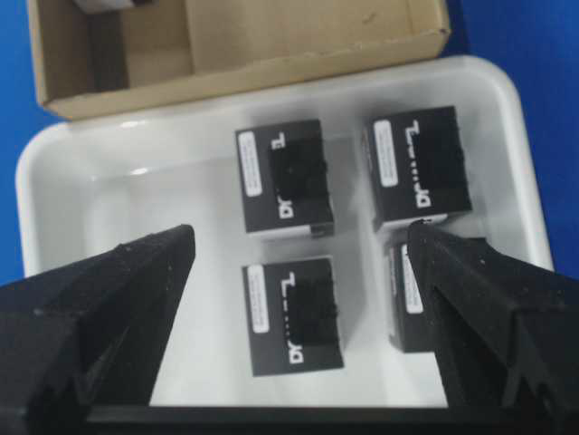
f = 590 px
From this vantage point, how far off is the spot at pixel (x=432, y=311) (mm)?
142 mm
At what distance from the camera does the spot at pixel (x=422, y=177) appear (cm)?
30.5 cm
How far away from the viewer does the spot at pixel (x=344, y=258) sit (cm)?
35.7 cm
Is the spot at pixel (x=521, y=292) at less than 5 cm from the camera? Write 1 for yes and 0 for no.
0
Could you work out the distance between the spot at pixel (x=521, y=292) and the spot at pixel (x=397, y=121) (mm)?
219 mm
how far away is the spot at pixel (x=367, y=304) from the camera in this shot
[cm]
35.4 cm
